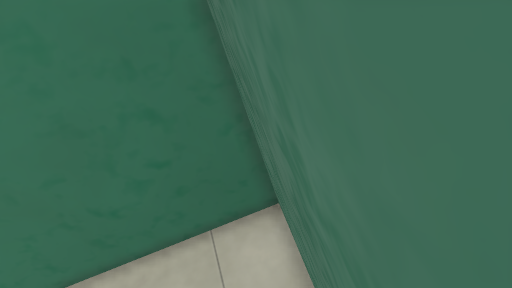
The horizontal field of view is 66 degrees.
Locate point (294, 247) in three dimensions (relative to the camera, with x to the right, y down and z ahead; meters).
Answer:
(0.085, 0.229, 0.869)

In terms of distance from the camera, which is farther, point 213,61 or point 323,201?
point 213,61

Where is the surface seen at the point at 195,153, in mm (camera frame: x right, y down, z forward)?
(-122, 19, 792)

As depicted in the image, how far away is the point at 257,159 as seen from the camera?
850 mm

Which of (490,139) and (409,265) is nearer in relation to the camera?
(490,139)

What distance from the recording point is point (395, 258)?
107mm

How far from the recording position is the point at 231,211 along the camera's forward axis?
3.072ft

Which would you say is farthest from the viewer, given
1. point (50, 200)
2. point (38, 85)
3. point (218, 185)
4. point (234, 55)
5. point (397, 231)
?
point (218, 185)

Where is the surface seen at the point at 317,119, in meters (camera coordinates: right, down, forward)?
(0.022, -0.009, 0.138)

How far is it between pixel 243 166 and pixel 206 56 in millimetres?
278

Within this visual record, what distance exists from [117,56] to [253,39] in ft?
1.502

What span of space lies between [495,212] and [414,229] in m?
0.034

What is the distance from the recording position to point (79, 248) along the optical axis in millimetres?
876

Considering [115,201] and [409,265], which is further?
[115,201]

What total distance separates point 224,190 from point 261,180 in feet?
0.286

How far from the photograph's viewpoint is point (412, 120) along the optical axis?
64 mm

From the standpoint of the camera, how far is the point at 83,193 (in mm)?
779

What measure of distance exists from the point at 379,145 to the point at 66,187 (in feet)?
2.574

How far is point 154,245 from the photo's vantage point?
939 millimetres

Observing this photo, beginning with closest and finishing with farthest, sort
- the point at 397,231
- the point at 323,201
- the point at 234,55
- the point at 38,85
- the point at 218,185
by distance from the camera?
the point at 397,231 < the point at 323,201 < the point at 234,55 < the point at 38,85 < the point at 218,185

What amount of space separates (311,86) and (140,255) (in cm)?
92.0

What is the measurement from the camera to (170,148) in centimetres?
76.7

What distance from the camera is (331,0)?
8.0 centimetres
